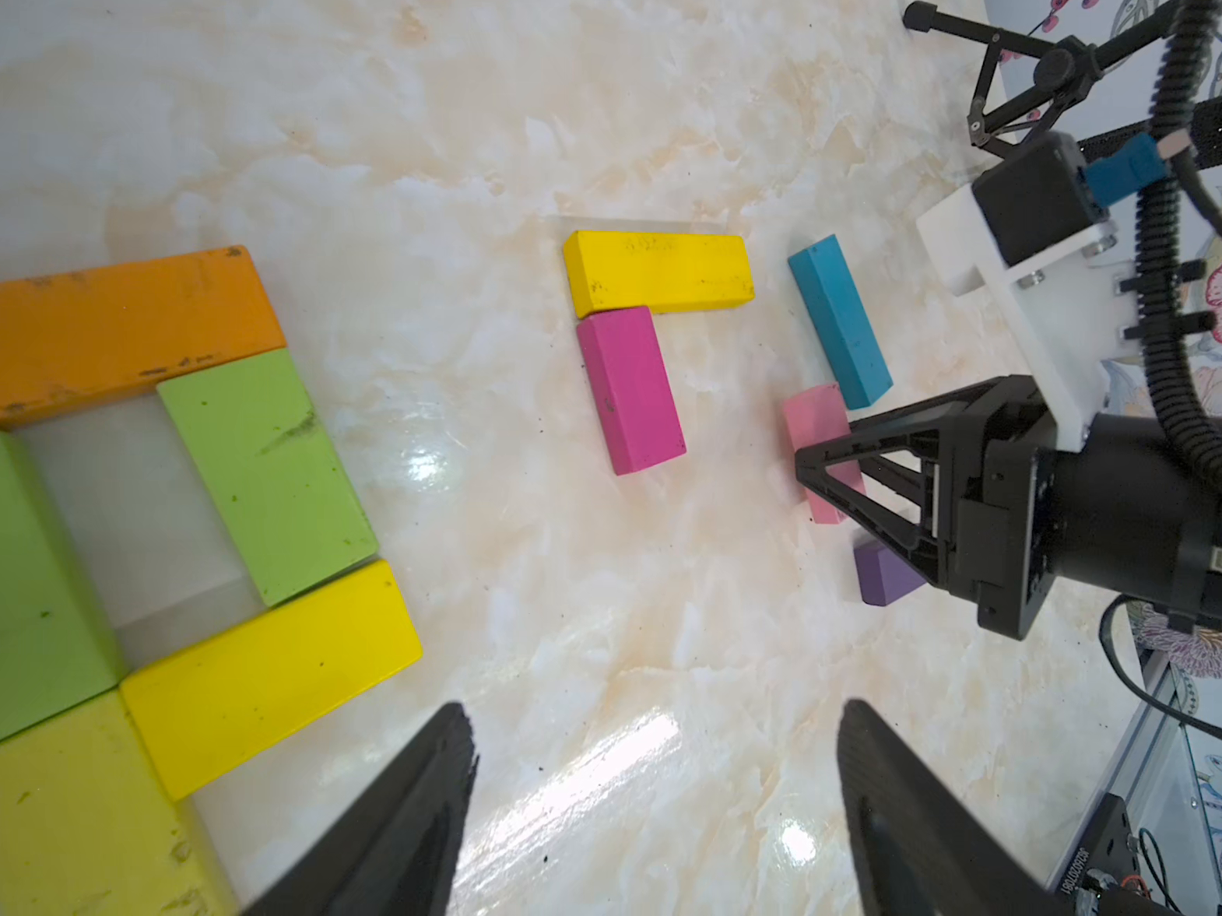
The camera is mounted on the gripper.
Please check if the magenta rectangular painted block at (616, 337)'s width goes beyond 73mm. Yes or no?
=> No
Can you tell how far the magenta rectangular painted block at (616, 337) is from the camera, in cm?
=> Somewhere near 20.5cm.
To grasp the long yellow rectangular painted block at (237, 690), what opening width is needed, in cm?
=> Just about 2.9cm.
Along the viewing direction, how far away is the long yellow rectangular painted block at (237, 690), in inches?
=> It's about 5.1in away.
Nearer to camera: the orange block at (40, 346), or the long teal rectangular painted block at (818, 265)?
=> Should be the orange block.
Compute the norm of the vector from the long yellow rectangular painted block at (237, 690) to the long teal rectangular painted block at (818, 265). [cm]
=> Close to 28.3cm.
